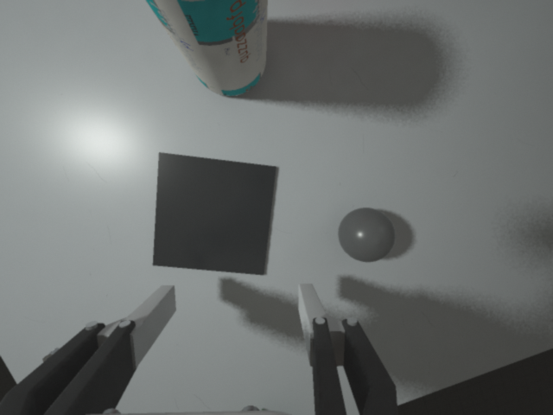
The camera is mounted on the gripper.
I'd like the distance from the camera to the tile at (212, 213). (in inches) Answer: That's 7.4 in.
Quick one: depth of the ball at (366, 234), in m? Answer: Close to 0.161 m.
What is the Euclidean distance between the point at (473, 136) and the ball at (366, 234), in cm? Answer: I'd say 12.8 cm.
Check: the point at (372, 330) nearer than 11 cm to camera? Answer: no
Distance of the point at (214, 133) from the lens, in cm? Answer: The depth is 18.4 cm.
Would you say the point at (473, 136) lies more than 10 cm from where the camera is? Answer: yes
